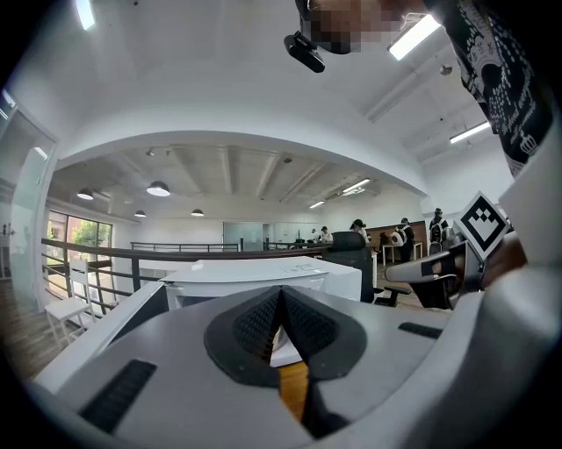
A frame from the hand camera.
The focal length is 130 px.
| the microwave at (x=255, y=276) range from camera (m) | 0.27 |
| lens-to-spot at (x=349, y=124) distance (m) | 1.76 |
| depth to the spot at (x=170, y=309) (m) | 0.17 |
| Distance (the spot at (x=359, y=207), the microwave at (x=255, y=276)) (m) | 5.82 |
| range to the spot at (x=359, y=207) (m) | 4.98 |
